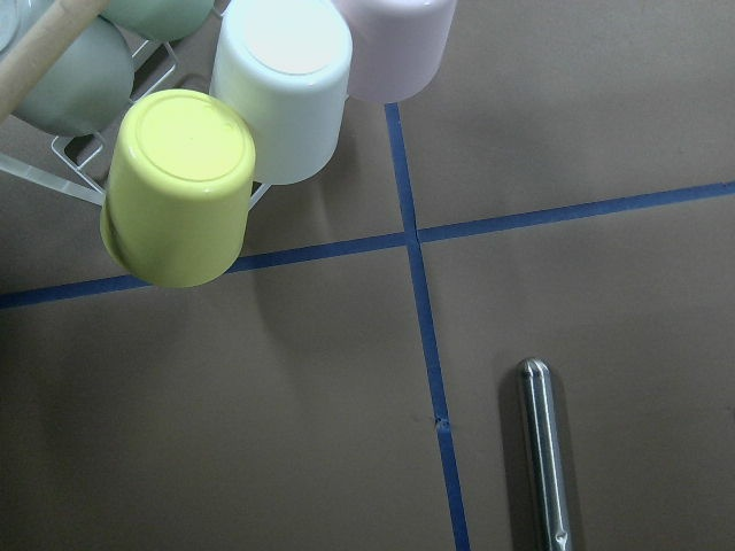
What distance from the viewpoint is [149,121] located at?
8.87 inches

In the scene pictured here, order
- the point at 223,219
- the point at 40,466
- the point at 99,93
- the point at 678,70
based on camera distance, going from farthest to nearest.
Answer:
the point at 678,70 → the point at 40,466 → the point at 99,93 → the point at 223,219

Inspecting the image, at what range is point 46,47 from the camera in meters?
0.211

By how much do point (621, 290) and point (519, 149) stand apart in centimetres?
12.6

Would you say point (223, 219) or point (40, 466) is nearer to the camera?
point (223, 219)

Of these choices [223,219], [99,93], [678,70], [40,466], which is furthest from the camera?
[678,70]

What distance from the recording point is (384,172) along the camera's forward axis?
38.2 centimetres

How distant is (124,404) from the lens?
0.370 m

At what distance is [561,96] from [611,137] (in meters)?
0.047

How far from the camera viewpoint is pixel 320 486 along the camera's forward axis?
0.373 meters

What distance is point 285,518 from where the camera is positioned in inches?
14.61

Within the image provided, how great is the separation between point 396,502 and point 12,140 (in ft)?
1.218

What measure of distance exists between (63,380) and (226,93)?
248mm

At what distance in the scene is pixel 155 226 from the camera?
0.239 meters

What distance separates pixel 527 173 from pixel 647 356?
0.514ft

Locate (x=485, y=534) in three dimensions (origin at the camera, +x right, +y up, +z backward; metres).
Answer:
(0.082, -0.180, -0.375)

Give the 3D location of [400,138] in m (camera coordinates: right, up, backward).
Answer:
(0.023, 0.101, -0.384)

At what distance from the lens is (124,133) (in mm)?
221

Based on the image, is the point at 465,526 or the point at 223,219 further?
the point at 465,526

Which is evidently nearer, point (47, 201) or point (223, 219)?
point (223, 219)

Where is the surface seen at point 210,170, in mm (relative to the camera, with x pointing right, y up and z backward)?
(-67, 46, -228)

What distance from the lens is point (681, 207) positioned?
38.8cm

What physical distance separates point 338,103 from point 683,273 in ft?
0.941
